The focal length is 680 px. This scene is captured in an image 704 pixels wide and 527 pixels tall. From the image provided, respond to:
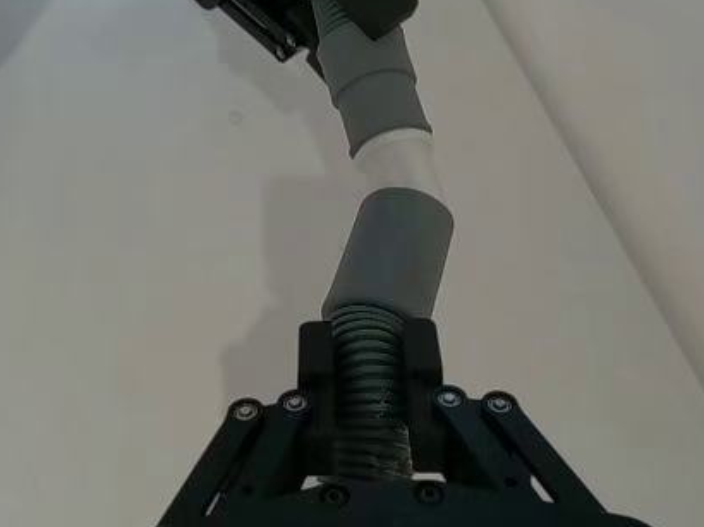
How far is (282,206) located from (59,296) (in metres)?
0.116

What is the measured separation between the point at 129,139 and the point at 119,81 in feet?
0.124

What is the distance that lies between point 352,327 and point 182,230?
18.1 centimetres

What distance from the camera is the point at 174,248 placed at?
1.077 ft

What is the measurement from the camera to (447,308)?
0.351 metres

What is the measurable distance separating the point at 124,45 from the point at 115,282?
0.466 feet

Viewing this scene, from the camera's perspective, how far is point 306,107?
1.245 ft

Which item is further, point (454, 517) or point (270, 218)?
point (270, 218)

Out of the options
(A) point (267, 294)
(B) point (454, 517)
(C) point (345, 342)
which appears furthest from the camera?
(A) point (267, 294)

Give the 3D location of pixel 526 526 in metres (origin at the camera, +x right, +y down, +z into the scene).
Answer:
(0.030, 0.045, 0.116)

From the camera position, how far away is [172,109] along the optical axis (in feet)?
1.181

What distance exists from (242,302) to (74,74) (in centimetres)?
15.7

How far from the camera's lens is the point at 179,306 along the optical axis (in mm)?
317

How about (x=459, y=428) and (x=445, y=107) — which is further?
(x=445, y=107)

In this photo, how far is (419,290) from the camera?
18.3 cm

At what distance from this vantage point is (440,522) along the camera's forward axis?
0.385 feet

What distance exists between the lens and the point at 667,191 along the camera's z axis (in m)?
0.391

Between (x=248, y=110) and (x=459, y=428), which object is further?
(x=248, y=110)

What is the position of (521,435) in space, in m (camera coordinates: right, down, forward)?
(0.036, 0.037, 0.146)

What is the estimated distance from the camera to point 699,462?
350 mm

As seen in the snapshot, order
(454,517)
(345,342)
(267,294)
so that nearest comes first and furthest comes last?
(454,517) < (345,342) < (267,294)

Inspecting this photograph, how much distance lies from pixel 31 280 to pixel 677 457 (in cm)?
33.0

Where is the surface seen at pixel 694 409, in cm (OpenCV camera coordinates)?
(18.3, 7.8, 36.3)
